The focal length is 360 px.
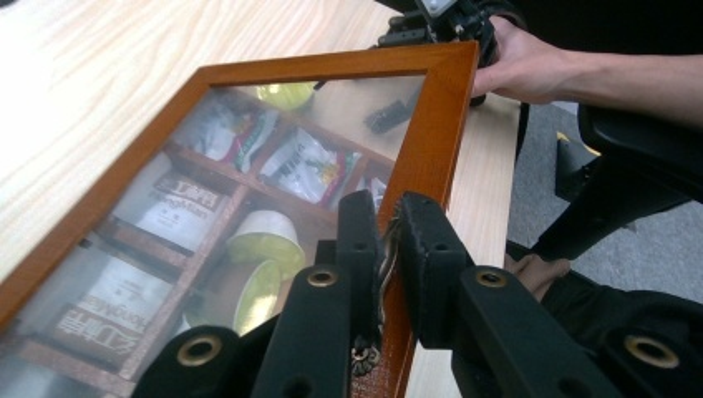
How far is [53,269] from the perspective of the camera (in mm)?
196

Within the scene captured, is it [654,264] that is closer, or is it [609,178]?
[609,178]

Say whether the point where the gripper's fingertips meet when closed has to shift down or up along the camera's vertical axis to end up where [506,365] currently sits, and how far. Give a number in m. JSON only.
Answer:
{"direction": "down", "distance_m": 0.018}

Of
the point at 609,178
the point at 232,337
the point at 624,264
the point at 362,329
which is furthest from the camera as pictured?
the point at 624,264

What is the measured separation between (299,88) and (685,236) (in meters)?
1.811

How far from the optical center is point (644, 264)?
1282 millimetres

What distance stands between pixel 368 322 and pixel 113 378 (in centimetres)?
15.2

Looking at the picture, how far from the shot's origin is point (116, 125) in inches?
11.29

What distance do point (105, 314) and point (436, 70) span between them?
0.218 m

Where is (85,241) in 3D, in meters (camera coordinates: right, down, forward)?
(-0.153, 0.024, 0.205)

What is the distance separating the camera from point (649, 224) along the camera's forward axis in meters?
1.392

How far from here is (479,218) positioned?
34.6 centimetres

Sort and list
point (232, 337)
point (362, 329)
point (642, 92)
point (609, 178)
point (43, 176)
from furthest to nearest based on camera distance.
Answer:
point (609, 178)
point (642, 92)
point (43, 176)
point (362, 329)
point (232, 337)

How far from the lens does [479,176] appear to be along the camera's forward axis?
37.1cm

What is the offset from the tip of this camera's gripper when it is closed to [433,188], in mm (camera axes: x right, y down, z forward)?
(24, -12, 35)

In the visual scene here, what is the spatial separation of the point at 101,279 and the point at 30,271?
42mm

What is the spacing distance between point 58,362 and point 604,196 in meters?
0.520

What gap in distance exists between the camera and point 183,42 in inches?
13.66

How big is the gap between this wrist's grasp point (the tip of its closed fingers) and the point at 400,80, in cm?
13.1

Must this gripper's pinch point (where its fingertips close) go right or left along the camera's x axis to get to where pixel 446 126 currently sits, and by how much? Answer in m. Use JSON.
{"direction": "right", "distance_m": 0.036}

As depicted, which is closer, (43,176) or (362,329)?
(362,329)

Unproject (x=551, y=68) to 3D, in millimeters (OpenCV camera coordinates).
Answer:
(186, -122, 333)

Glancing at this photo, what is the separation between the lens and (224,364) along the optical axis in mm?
56

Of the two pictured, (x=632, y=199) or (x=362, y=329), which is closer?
(x=362, y=329)

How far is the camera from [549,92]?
34.8 cm

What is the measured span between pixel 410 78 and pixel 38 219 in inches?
10.22

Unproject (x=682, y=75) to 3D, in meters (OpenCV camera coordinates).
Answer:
(0.300, -0.113, 0.325)
